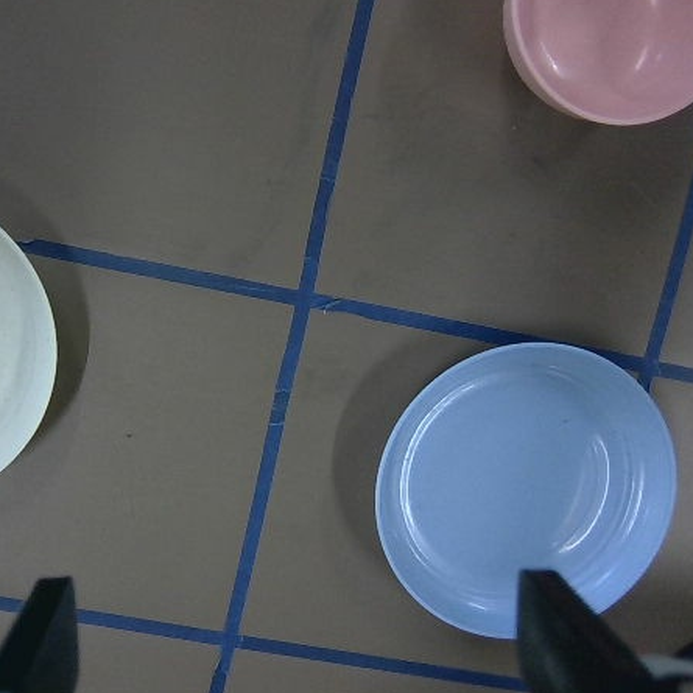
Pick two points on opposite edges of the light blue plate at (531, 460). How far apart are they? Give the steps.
Physical size: about 20.0 cm
Edges: (379, 529), (670, 444)
Size in pixels = sqrt((670 - 379)^2 + (529 - 444)^2) = 303 px
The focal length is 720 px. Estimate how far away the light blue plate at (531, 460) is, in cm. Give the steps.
Distance = focal length * physical size / size in pixels = 720 * 20.0 / 303 = 47.5 cm
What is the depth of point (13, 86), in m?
0.442
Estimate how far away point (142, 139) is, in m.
0.450
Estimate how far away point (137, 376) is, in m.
0.469
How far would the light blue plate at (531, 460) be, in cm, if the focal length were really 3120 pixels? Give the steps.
Distance = focal length * physical size / size in pixels = 3120 * 20.0 / 303 = 205.9 cm
